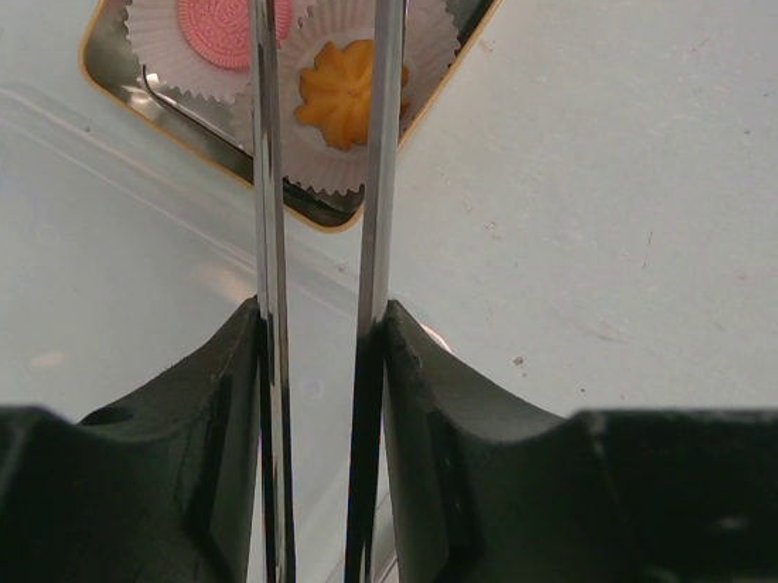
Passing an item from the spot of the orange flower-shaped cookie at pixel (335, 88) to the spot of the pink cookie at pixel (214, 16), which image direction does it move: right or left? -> left
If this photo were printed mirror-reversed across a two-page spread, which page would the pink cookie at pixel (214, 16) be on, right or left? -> right
